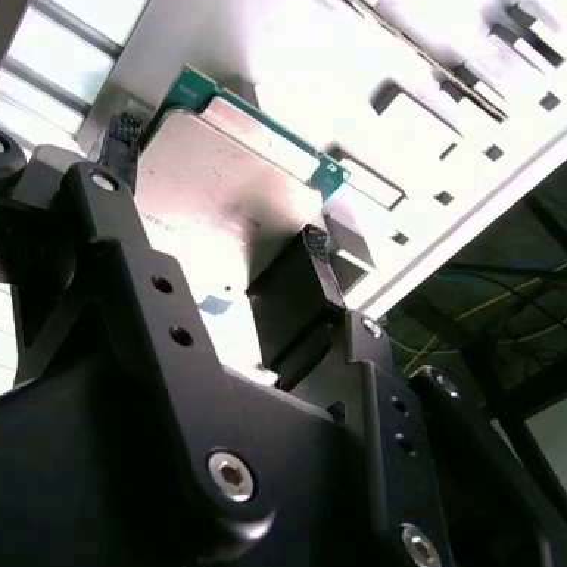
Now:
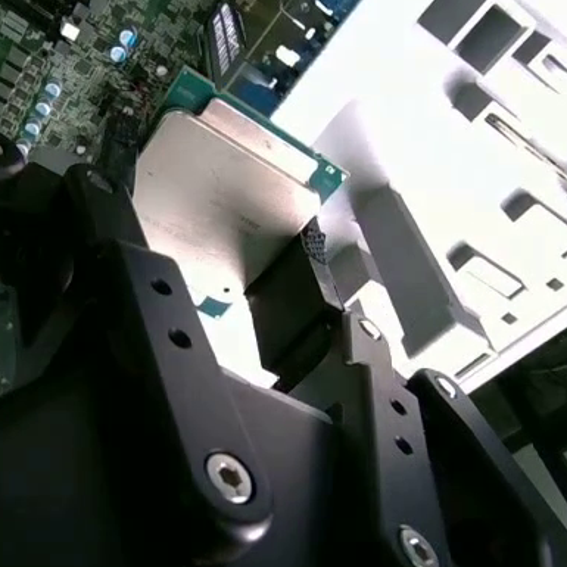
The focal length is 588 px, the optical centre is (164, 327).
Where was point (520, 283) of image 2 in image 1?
[400, 192]
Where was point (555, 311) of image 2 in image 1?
[448, 229]
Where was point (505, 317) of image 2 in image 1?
[396, 237]
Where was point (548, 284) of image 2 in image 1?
[437, 198]
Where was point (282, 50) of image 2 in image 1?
out of view
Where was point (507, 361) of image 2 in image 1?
[404, 289]
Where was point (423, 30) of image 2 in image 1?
out of view
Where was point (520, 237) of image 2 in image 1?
[393, 137]
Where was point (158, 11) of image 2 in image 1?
out of view
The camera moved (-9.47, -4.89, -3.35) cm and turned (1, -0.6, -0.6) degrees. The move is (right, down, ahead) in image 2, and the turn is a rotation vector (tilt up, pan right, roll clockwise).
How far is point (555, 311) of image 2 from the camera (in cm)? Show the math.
Match in image 1: (448, 229)
Lens distortion: too large to triangulate
Depth ≈ 44.9 cm
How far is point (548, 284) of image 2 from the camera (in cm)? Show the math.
Match in image 1: (437, 198)
Lens distortion: too large to triangulate
Depth ≈ 43.7 cm
